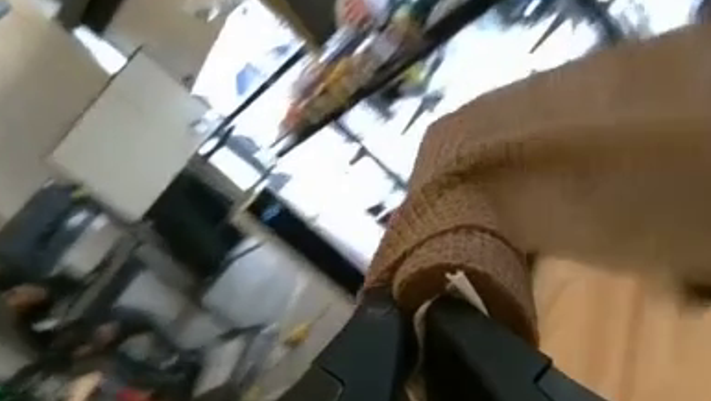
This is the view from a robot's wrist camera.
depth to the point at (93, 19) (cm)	474.8
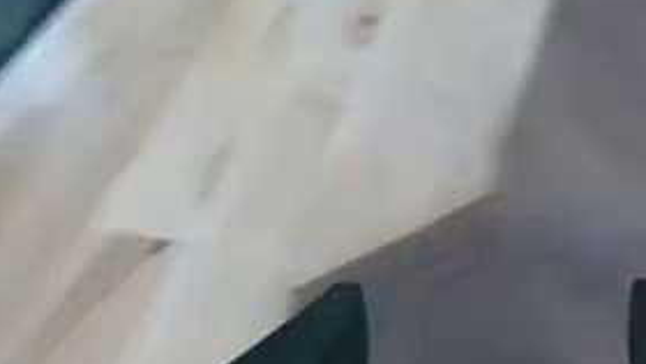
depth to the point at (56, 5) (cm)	47.2
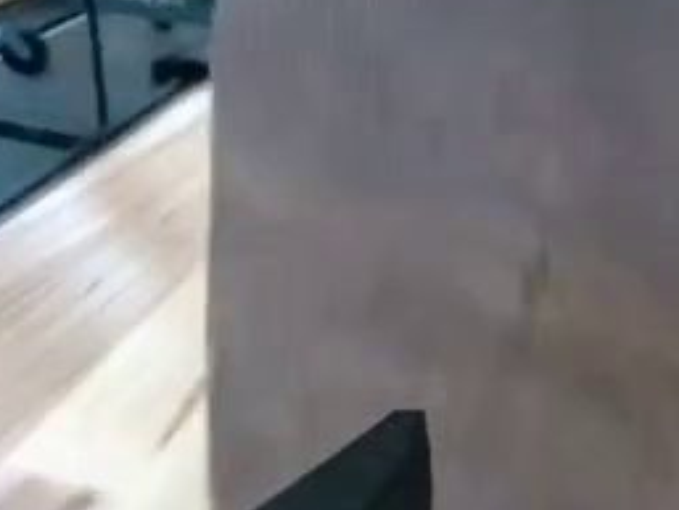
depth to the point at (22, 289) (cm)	35.8
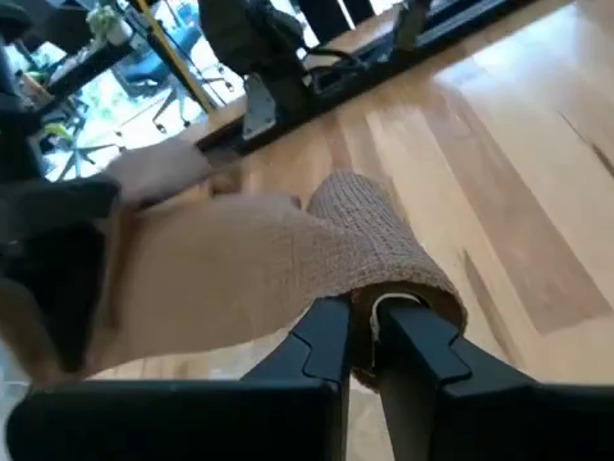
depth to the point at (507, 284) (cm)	28.4
